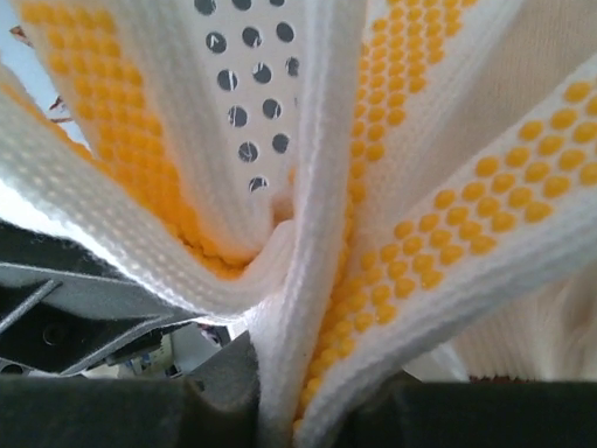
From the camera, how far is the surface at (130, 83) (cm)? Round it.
Maybe 7 cm.
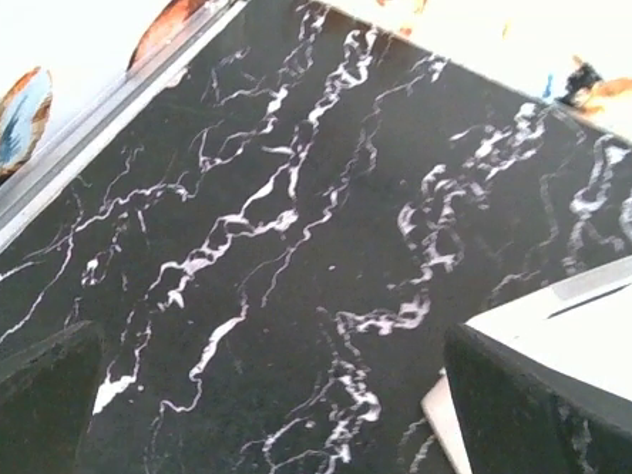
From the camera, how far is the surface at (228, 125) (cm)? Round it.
Maybe 43 cm.
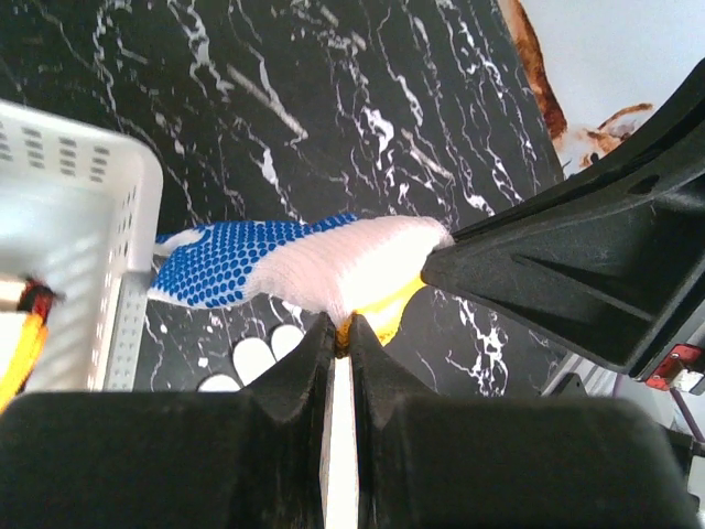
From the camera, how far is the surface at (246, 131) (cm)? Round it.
Maybe 33 cm.
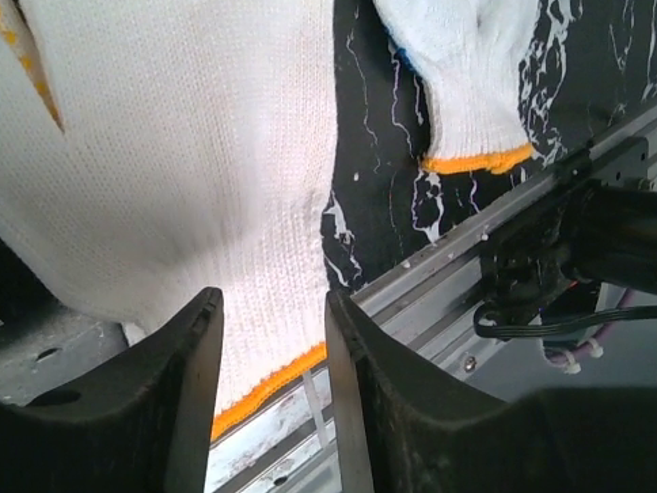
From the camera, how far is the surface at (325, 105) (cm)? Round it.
Maybe 20 cm.
